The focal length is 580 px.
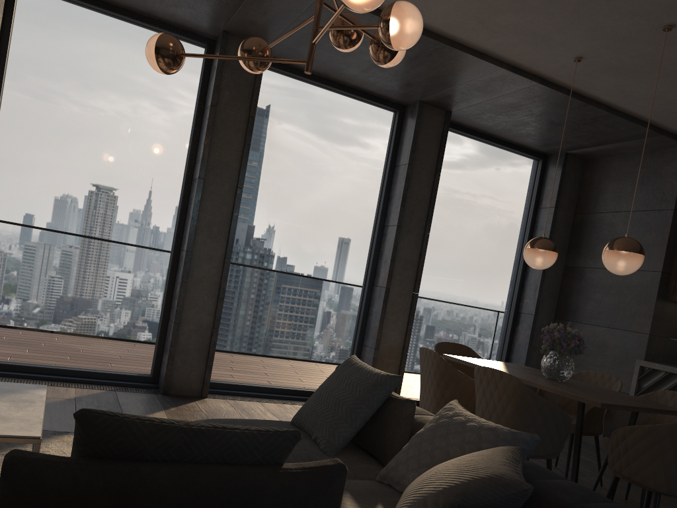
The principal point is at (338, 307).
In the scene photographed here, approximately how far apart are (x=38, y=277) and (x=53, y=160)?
36.4 inches

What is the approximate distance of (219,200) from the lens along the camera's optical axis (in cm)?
487

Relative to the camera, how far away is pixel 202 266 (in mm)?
4874

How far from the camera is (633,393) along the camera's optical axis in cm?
546

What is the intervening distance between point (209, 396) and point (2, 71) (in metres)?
2.96

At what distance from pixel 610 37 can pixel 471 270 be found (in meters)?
2.90

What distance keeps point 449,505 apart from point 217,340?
12.7 ft

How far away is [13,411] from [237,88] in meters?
3.23

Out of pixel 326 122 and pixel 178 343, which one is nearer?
pixel 178 343

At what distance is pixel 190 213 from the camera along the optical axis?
4.82 meters

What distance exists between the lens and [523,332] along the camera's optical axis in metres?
6.54

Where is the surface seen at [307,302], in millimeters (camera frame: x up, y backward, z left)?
(47, -5597, 301)

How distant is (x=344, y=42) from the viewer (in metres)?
3.11

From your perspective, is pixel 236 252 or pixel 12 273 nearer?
pixel 12 273

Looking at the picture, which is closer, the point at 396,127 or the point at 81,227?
the point at 81,227

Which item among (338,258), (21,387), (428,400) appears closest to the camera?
(21,387)

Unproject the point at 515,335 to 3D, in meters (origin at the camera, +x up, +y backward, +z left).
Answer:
(-0.31, -6.64, -2.01)

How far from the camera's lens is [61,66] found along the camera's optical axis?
452 centimetres

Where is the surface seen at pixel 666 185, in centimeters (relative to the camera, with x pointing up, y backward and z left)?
(117, -558, -314)

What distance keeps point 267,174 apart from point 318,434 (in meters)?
3.18

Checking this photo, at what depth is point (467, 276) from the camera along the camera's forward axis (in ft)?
20.9

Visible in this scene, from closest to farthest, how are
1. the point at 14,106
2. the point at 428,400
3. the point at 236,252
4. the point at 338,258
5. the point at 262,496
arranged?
the point at 262,496 < the point at 428,400 < the point at 14,106 < the point at 236,252 < the point at 338,258

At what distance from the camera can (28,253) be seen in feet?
15.0
